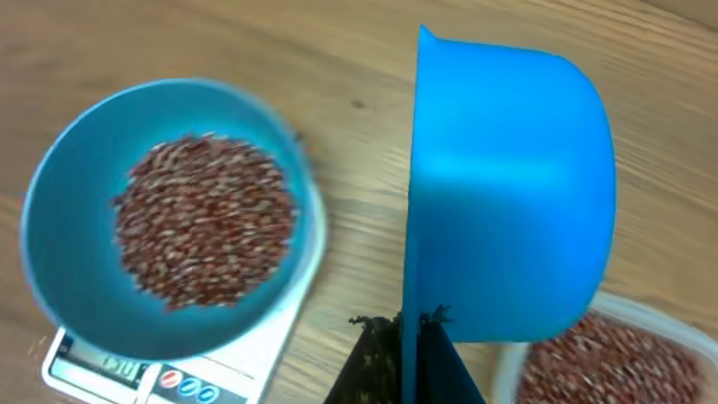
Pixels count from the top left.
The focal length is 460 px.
(1) Which is closest to the camera between the bowl near (88, 298) and the scale near (199, 393)?
Solution: The bowl is closer to the camera.
(2) Determine whether the bowl near (88, 298) is wider than 10 inches. Reply YES or NO.
Solution: NO
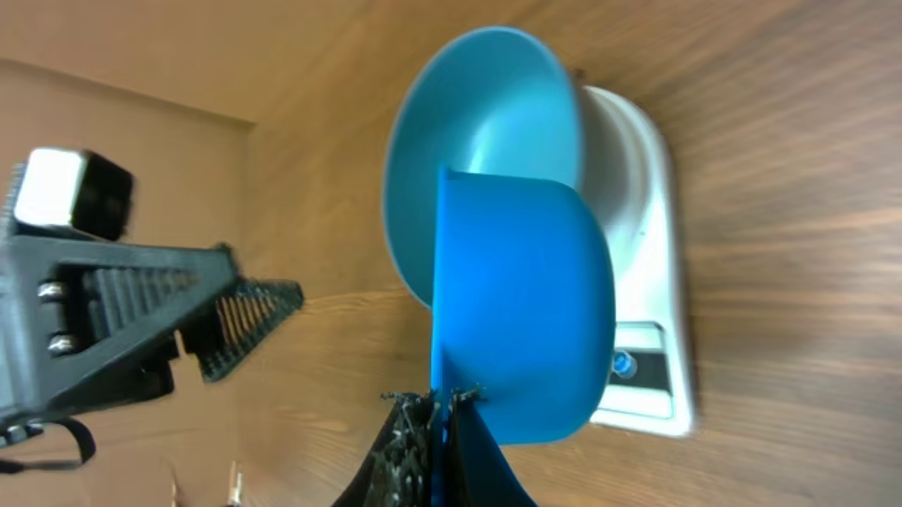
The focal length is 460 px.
(3) Which is closest to the camera between the blue bowl near (524, 275) and the scale near (627, 192)?
Solution: The blue bowl is closer to the camera.
(4) Determine whether the blue bowl near (524, 275) is wider than 0.8 inches. Reply YES or NO.
Solution: YES
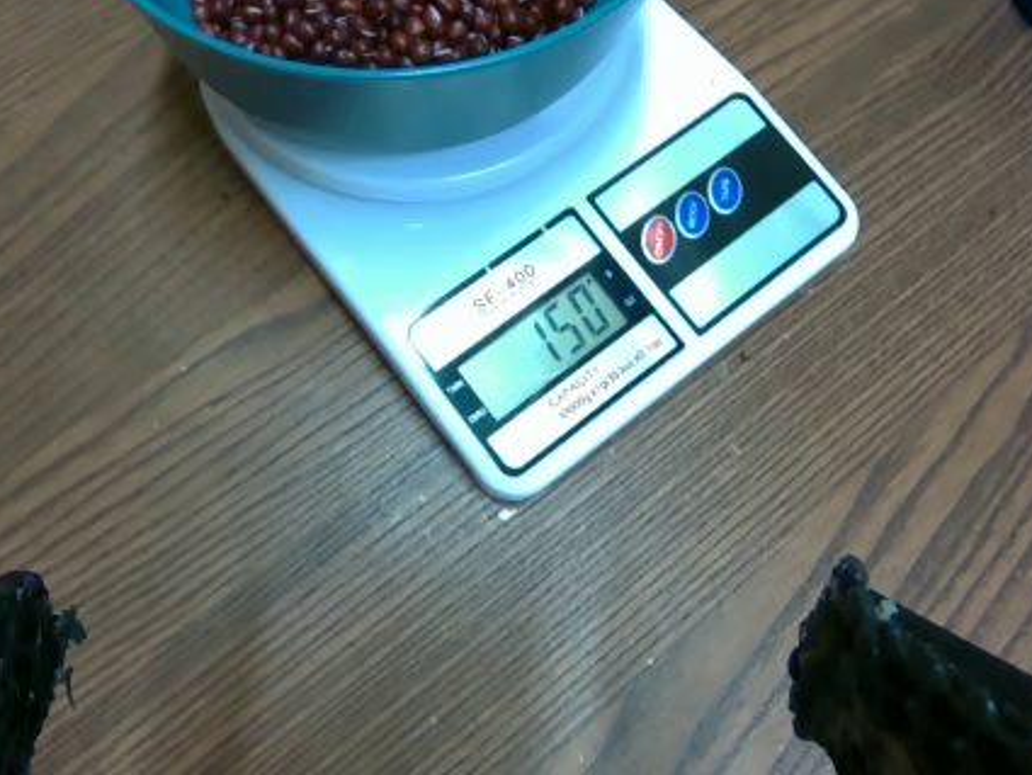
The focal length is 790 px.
(5) Which is closest to the camera between the bowl near (348, 108) and the display near (564, 329)?
Solution: The bowl is closer to the camera.
(6) Determine whether the display near (564, 329) is wider than 0.34 inches. Reply YES or NO.
Solution: YES
